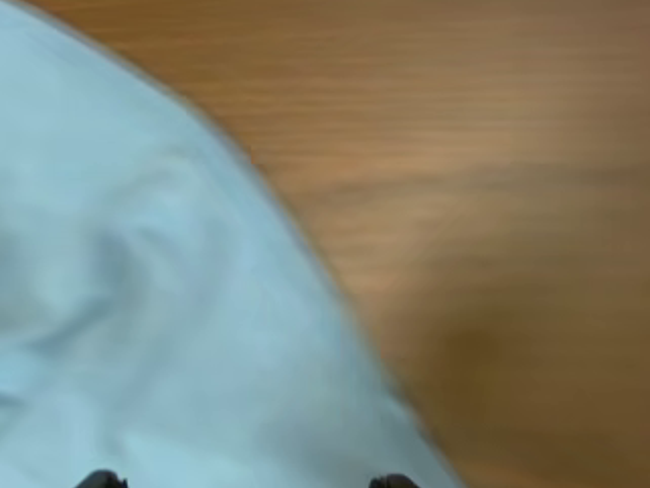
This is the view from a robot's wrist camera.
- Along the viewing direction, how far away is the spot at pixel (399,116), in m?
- about 0.273 m
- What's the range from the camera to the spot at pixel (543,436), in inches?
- about 10.3 in
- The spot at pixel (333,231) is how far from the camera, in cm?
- about 27.7 cm
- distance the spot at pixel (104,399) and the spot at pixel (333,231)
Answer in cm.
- about 13.2 cm
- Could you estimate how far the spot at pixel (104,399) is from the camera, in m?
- about 0.294 m
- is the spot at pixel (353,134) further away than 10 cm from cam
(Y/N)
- Y
